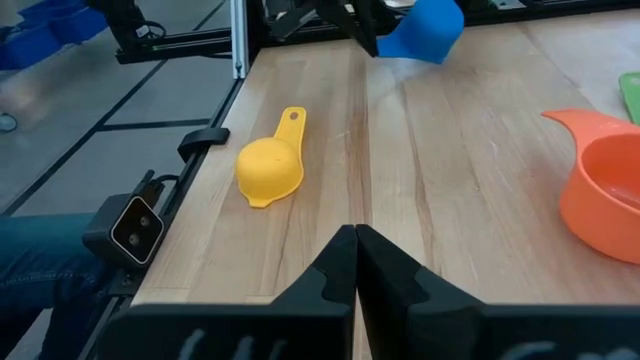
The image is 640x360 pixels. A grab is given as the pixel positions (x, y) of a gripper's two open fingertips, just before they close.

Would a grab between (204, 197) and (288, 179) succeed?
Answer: No

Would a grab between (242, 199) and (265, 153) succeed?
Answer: Yes

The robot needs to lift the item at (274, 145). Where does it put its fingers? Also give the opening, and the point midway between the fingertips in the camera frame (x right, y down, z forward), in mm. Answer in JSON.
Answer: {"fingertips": [[227, 190], [311, 162]], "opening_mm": 83, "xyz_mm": [-48, -5, 308]}

